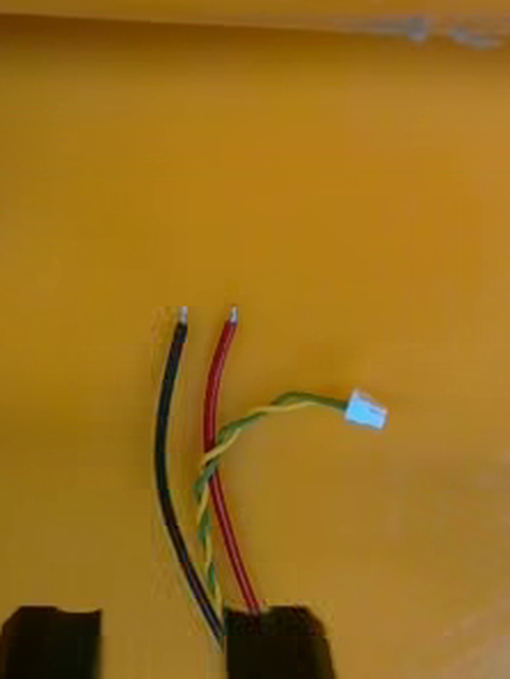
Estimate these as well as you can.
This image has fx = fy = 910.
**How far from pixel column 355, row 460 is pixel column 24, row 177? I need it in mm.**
71

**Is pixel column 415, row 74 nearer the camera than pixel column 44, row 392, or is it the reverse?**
pixel column 415, row 74

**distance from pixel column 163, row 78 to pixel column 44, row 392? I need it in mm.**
57

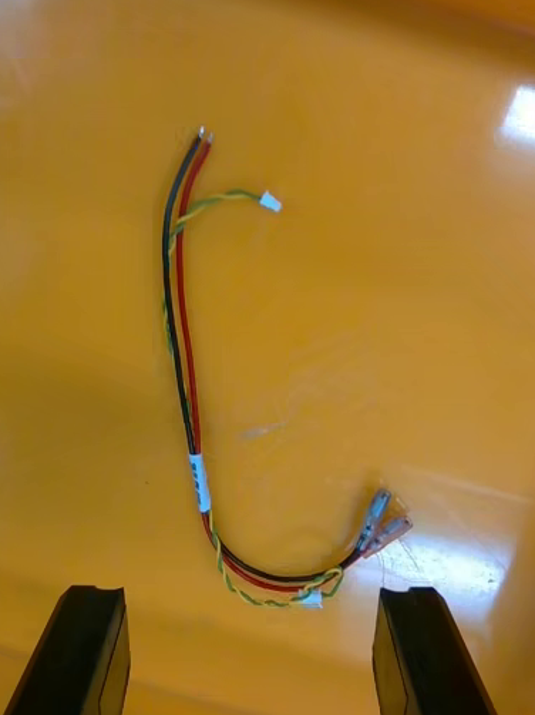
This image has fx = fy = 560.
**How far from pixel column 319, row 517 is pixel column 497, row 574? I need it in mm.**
70

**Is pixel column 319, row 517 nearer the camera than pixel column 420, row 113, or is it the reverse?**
pixel column 420, row 113

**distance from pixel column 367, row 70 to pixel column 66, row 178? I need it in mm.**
92

